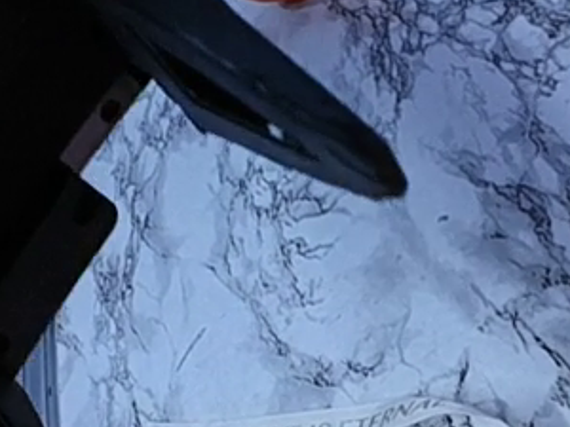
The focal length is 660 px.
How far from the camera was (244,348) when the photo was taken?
1.103 ft

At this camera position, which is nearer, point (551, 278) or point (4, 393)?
point (4, 393)

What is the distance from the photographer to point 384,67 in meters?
0.391

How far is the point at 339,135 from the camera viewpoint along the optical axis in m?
0.086

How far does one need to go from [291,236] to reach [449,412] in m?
0.146

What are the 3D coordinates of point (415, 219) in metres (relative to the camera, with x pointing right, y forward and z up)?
(0.062, 0.310, -0.003)

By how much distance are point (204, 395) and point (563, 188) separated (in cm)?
20.7

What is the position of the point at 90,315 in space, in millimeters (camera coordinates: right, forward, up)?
(-139, 449, -72)

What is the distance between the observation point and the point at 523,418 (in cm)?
22.4

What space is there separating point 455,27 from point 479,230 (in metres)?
0.149

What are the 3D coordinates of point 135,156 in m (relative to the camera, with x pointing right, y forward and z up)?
(-0.124, 0.536, 0.047)

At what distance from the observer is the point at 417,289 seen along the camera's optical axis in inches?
11.32

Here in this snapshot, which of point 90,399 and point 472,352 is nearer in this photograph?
point 472,352

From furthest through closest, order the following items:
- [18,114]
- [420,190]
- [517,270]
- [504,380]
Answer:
[420,190] > [517,270] > [504,380] > [18,114]

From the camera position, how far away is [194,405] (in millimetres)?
336

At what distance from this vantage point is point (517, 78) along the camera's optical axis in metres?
0.317

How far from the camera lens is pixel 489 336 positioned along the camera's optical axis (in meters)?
0.252

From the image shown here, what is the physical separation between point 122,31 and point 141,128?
443mm

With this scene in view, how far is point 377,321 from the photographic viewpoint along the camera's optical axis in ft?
0.956

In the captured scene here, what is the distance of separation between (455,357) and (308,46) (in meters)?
0.274

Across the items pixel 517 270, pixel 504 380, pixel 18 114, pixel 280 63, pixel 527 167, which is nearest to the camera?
pixel 280 63

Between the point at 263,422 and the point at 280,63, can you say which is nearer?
the point at 280,63

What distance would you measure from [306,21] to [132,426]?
0.311 m
